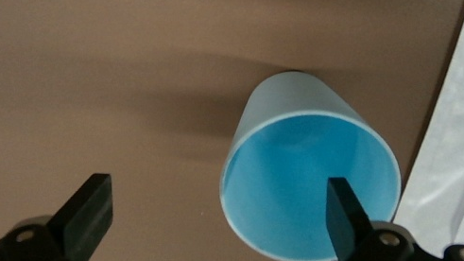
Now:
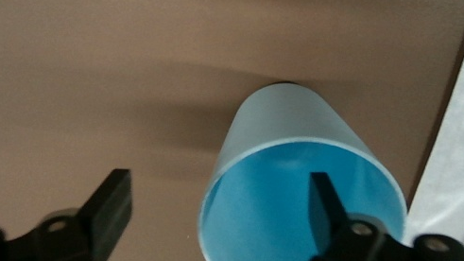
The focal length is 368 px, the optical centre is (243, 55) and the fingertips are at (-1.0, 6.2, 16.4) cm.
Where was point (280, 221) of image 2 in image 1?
[291, 195]
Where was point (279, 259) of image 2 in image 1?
[292, 226]
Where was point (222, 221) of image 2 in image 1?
[240, 193]
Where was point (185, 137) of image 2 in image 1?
[201, 120]
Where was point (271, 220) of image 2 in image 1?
[284, 194]
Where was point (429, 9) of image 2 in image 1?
[423, 6]
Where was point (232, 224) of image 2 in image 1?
[250, 195]
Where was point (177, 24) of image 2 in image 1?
[196, 17]
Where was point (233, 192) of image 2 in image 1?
[249, 167]
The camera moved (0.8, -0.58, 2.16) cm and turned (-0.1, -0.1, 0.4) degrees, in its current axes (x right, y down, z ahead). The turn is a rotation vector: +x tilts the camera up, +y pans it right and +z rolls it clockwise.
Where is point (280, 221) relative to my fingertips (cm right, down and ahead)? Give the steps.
Match in image 1: (291, 195)
Lens distortion: small
Corrected for the turn = (291, 195) rotated by (0.1, 0.1, -0.4) degrees = (293, 194)
Parallax in y = 194 − 221 = -27 px
Pixels from centre = 194 − 55 = 139 px
Depth = (focal length × move down − pixels from centre × move ahead) ÷ parallax = (368 × (-0.58) − 139 × 2.16) ÷ (-27) = (-213.44 − 300.24) ÷ (-27) = -513.68 ÷ (-27) = 19.0 cm
Right of the camera = (x − centre x) × depth ÷ focal length = (280 − 243) × 19.0 ÷ 368 = 1.9 cm
Down from the camera = (y − centre y) × depth ÷ focal length = (221 − 55) × 19.0 ÷ 368 = 8.6 cm
Offset = (right, down, depth) − fingertips = (1.9, 8.6, 19.0) − (-1.0, 6.2, 16.4) = (2.9, 2.4, 2.6) cm
Between the fingers? no
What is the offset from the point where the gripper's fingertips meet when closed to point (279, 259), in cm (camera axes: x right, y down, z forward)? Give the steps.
Match in image 1: (292, 226)
Lens distortion: small
Corrected for the turn = (292, 226) rotated by (0.1, 0.1, -0.4) degrees = (294, 225)
Parallax in y = 225 − 259 = -34 px
Pixels from centre = 225 − 55 = 170 px
Depth = (focal length × move down − pixels from centre × move ahead) ÷ parallax = (368 × (-0.58) − 170 × 2.16) ÷ (-34) = (-213.44 − 367.2) ÷ (-34) = -580.64 ÷ (-34) = 17.1 cm
Right of the camera = (x − centre x) × depth ÷ focal length = (279 − 243) × 17.1 ÷ 368 = 1.7 cm
Down from the camera = (y − centre y) × depth ÷ focal length = (259 − 55) × 17.1 ÷ 368 = 9.5 cm
Offset = (right, down, depth) − fingertips = (1.7, 9.5, 17.1) − (-1.0, 6.2, 16.4) = (2.7, 3.3, 0.7) cm
Between the fingers? no
